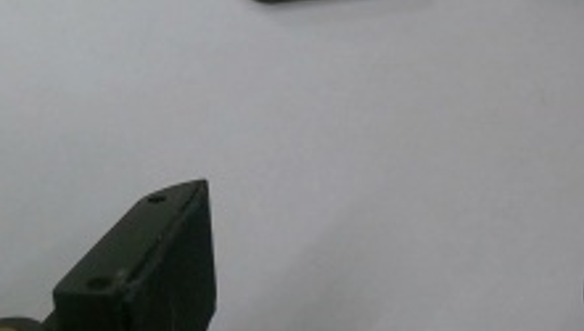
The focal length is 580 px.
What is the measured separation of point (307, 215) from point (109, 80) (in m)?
0.080

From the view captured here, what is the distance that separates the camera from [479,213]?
7.39 inches

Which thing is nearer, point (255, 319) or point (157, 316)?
point (157, 316)

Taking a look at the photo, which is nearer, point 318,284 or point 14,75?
point 318,284

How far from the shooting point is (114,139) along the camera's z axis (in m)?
0.184

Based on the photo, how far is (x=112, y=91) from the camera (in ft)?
0.641

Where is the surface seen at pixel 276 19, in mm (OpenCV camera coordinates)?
(-5, -56, 229)

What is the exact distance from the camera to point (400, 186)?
0.189m

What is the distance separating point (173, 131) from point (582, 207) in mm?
144

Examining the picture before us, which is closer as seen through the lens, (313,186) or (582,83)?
(313,186)

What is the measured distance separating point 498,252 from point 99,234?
121 mm

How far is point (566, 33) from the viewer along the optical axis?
0.257 metres

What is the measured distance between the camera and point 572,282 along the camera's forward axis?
0.177m

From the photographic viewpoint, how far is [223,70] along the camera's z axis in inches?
8.22

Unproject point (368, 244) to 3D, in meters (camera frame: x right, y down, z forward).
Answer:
(0.024, 0.024, 0.174)

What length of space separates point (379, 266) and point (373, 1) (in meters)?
0.125

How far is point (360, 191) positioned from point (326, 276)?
0.110 feet

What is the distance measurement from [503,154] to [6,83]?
169 mm

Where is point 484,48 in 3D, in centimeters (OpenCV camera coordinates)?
(8.2, -4.9, 24.0)

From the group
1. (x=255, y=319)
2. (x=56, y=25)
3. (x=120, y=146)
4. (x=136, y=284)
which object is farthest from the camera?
(x=56, y=25)

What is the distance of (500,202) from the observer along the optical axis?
7.55 inches

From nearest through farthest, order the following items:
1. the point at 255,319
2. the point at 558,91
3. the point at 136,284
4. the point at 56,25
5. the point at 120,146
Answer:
the point at 136,284, the point at 255,319, the point at 120,146, the point at 56,25, the point at 558,91

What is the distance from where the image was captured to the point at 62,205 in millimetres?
168
